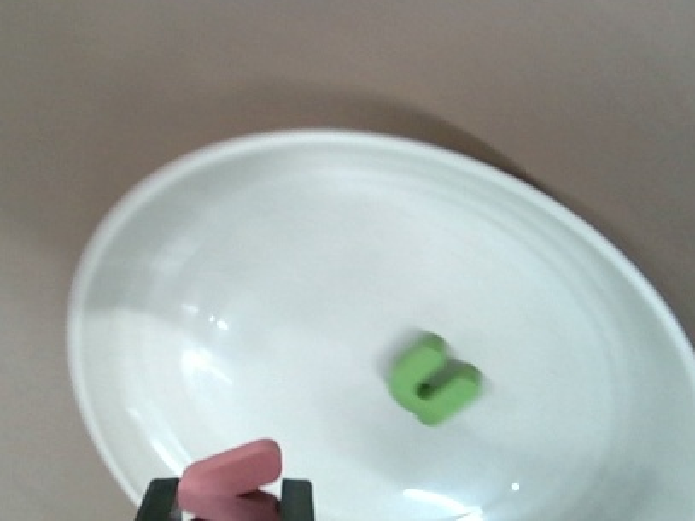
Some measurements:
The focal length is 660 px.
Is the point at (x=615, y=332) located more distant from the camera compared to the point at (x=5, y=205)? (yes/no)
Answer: No.
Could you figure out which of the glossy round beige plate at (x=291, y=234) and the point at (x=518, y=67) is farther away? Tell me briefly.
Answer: It would be the glossy round beige plate at (x=291, y=234).
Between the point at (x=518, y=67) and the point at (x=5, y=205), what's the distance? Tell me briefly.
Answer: About 18.0 cm.
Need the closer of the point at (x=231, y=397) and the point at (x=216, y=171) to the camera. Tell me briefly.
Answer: The point at (x=216, y=171) is closer.
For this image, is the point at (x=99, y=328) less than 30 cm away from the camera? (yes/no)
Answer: Yes.
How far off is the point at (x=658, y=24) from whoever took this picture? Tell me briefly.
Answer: It's roughly 16.0 cm from the lens.
